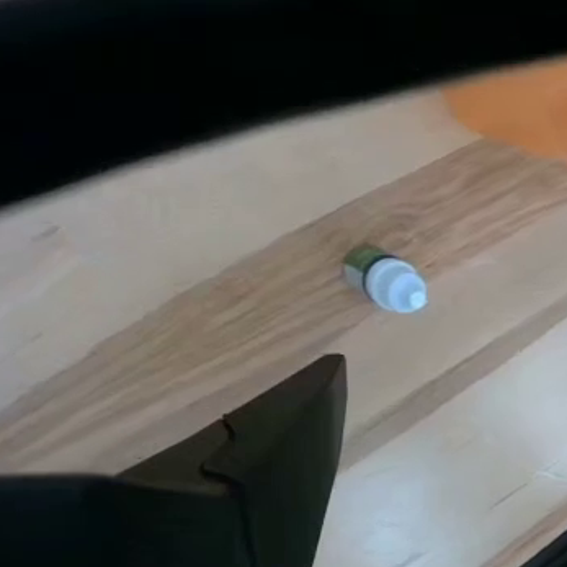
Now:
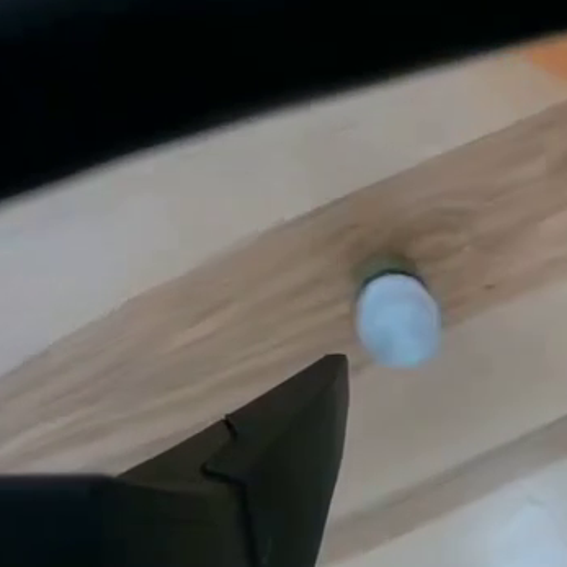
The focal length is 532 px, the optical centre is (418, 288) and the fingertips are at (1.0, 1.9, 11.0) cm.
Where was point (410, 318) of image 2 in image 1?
[414, 282]
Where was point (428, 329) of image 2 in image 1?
[423, 289]
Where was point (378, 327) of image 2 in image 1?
[392, 290]
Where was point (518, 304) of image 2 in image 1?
[447, 276]
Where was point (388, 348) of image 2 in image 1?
[404, 302]
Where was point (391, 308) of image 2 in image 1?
[401, 276]
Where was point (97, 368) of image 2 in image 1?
[150, 349]
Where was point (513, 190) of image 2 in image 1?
[440, 202]
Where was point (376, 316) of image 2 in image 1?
[390, 282]
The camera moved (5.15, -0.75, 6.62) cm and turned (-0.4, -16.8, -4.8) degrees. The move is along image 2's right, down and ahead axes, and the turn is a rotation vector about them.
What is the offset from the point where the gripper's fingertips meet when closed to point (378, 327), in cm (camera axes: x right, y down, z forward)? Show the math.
Match in image 1: (392, 290)
Lens distortion: small
Without the rotation = (392, 290) rotated by (0.4, 16.8, 4.8) degrees = (551, 291)
Disparity in x = 551 - 378 = 173 px
Pixels from centre = 551 - 418 = 133 px
Depth = (focal length * move right - pixels from centre * move ahead) / disparity = (532 * 5.15 - 133 * 6.62) / 173 = (2739.8 - 880.46) / 173 = 1859.34 / 173 = 10.7 cm
Right of the camera = (x - centre x) * depth / focal length = (378 - 418) * 10.7 / 532 = -0.8 cm
Down from the camera = (y - centre y) * depth / focal length = (327 - 288) * 10.7 / 532 = 0.8 cm
From the fingertips = (right, down, depth) - fingertips = (-0.8, 0.8, 10.7) - (1.0, 1.9, 11.0) = (-1.8, -1.1, -0.3) cm
Between the fingers? maybe
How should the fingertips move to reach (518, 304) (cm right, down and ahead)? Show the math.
Match in image 1: (447, 276)
Lens distortion: small
Without the rotation = (447, 276) rotated by (0.4, 16.8, 4.8) degrees = (612, 281)
Disparity in x = 612 - 518 = 94 px
Pixels from centre = 612 - 418 = 194 px
Depth = (focal length * move right - pixels from centre * move ahead) / disparity = (532 * 5.15 - 194 * 6.62) / 94 = (2739.8 - 1284.28) / 94 = 1455.52 / 94 = 15.5 cm
Right of the camera = (x - centre x) * depth / focal length = (518 - 418) * 15.5 / 532 = 2.9 cm
Down from the camera = (y - centre y) * depth / focal length = (304 - 288) * 15.5 / 532 = 0.5 cm
From the fingertips = (right, down, depth) - fingertips = (2.9, 0.5, 15.5) - (1.0, 1.9, 11.0) = (1.9, -1.4, 4.5) cm
Between the fingers? no
